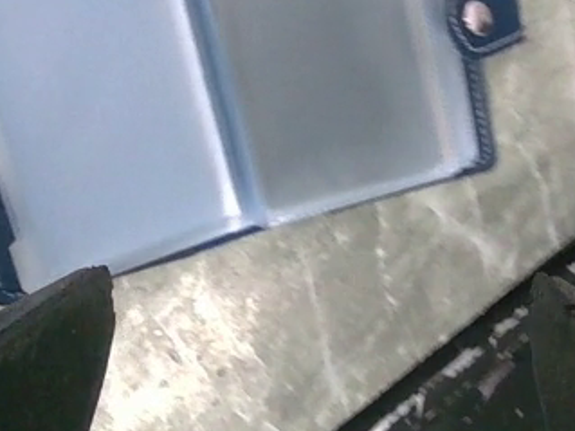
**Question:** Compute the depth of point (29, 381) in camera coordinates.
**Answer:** 115 mm

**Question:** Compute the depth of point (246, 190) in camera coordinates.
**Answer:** 227 mm

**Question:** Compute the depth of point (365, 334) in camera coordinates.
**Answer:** 256 mm

